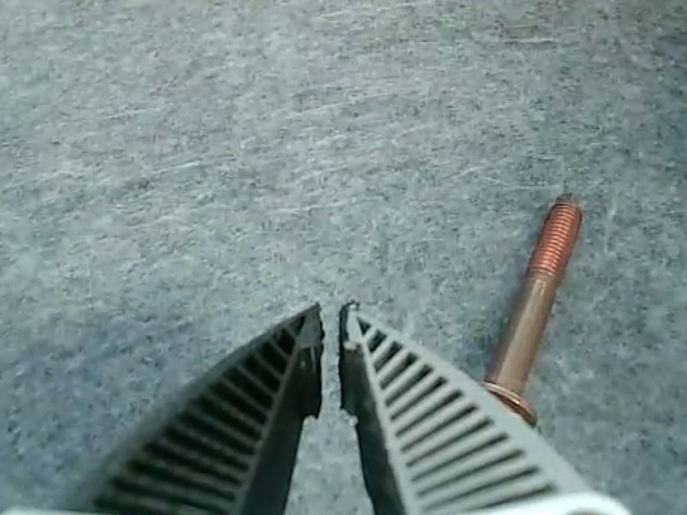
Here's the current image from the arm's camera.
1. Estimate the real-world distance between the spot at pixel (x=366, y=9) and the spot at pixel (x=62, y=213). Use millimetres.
They're about 122 mm apart.
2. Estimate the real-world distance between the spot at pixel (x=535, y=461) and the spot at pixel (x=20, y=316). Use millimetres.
They're about 149 mm apart.
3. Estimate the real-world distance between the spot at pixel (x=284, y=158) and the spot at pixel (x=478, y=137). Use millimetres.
They're about 61 mm apart.
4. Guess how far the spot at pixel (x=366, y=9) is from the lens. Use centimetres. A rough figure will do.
About 24 cm from the camera.
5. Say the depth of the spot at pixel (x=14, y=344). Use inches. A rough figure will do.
The spot at pixel (x=14, y=344) sits about 7 in away.
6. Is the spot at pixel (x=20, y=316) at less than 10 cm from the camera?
Nope.
